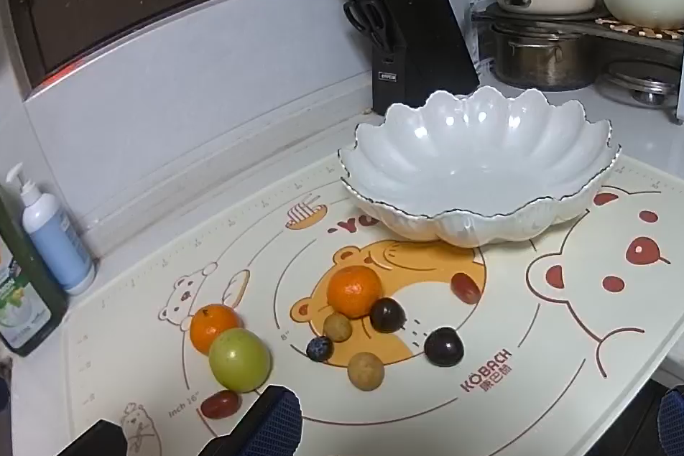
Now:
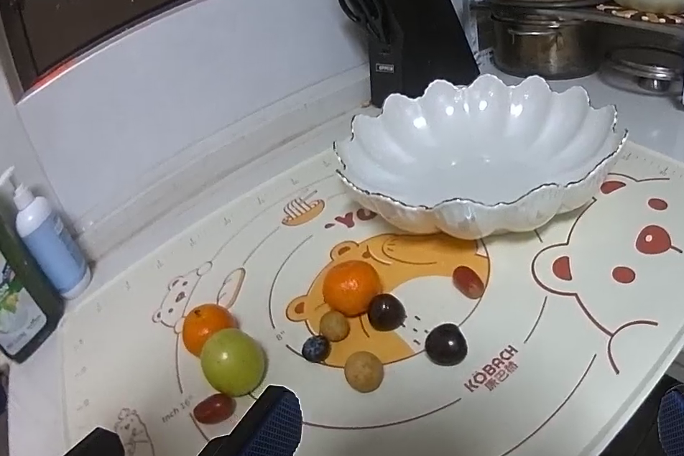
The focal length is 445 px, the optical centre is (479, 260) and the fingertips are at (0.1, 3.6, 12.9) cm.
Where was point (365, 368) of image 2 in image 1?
[367, 368]
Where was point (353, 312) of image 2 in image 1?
[355, 314]
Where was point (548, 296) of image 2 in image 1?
[541, 303]
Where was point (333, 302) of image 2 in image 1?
[336, 305]
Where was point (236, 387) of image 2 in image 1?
[242, 384]
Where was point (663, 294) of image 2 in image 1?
[651, 302]
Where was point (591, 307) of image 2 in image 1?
[582, 314]
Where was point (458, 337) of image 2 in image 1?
[456, 340]
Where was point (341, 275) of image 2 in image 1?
[345, 279]
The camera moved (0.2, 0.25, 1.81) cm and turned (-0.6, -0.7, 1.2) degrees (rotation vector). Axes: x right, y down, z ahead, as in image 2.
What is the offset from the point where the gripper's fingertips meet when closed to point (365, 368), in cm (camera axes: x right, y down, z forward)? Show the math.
Match in image 1: (367, 368)
Lens distortion: small
Corrected for the turn = (367, 368) rotated by (0.6, 0.7, -1.2) degrees = (375, 365)
Parallax in x = 375 - 365 = 10 px
Pixels from centre = 375 - 479 = -104 px
Depth = (focal length × move right - pixels from centre × move ahead) / parallax = (445 × 0.2 - (-104) × 1.81) / 10 = (89 - (-188.24)) / 10 = 277.24 / 10 = 27.7 cm
Right of the camera ≈ -7.4 cm
Down from the camera ≈ 7.1 cm
From the fingertips = (right, down, depth) - fingertips = (-7.4, 7.1, 27.7) - (0.1, 3.6, 12.9) = (-7.5, 3.5, 14.8) cm
If I closed now, would that point be between the fingertips? no
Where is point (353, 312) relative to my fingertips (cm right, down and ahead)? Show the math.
Match in image 1: (355, 314)
Lens distortion: small
Corrected for the turn = (355, 314) rotated by (0.6, 0.7, -1.2) degrees = (362, 312)
Parallax in x = 362 - 353 = 9 px, too small to triangulate
Depth by eye ≈ 32.4 cm
Right of the camera ≈ -9.5 cm
Down from the camera ≈ 3.9 cm
From the fingertips = (right, down, depth) - fingertips = (-9.5, 3.9, 32.4) - (0.1, 3.6, 12.9) = (-9.6, 0.3, 19.5) cm
If I closed now, would that point be between the fingertips? no
